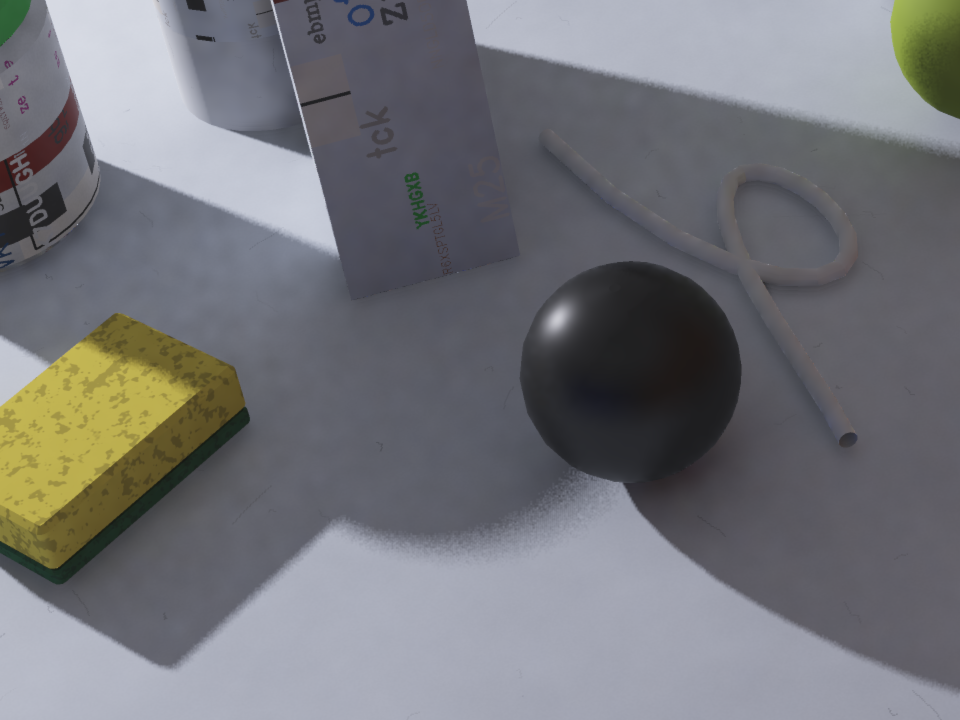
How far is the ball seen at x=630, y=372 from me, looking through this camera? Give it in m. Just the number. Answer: 0.858
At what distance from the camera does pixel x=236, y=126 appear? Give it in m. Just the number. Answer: 1.077
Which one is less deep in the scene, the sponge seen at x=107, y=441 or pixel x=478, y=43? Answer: sponge seen at x=107, y=441
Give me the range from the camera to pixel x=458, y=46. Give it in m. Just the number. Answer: 0.937
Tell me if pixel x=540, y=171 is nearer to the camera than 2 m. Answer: Yes
